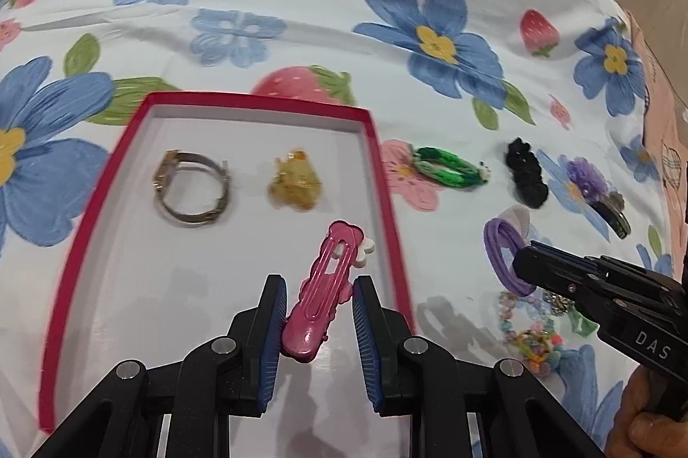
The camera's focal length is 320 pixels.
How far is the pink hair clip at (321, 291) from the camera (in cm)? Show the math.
Actual size ≈ 1.8 cm
Edge pixels: (303, 282), (345, 302)
Size in the image = √((345 − 303)² + (302 − 282)²) = 47 px
Distance = focal length × actual size / size in the image = 320 × 1.8 / 47 = 12.3 cm
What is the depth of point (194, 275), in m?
0.194
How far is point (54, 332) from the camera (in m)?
0.127
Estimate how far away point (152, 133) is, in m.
0.256
